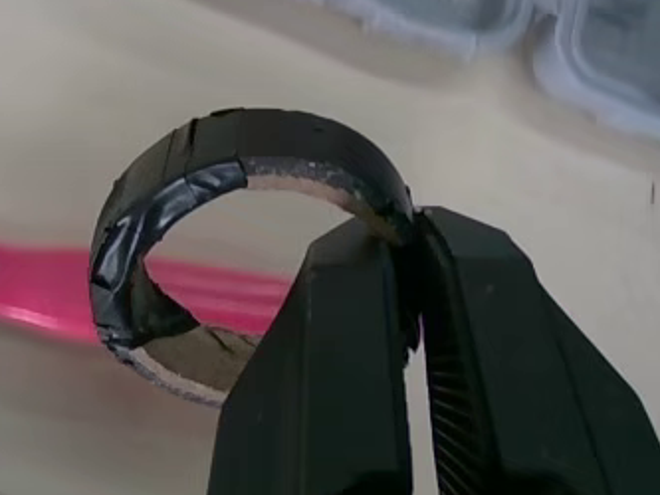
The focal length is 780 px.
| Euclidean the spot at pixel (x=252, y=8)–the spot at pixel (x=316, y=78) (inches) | 1.0 |
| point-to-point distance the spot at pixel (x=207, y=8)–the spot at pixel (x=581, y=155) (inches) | 4.6 |
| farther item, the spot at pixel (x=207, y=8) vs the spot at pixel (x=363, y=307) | spot at pixel (x=207, y=8) |
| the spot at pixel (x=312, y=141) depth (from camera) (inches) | 3.3 |
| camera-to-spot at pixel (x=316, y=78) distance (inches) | 8.3 |
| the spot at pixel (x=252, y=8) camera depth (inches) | 8.2 |
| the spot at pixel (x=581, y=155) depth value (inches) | 9.1 |
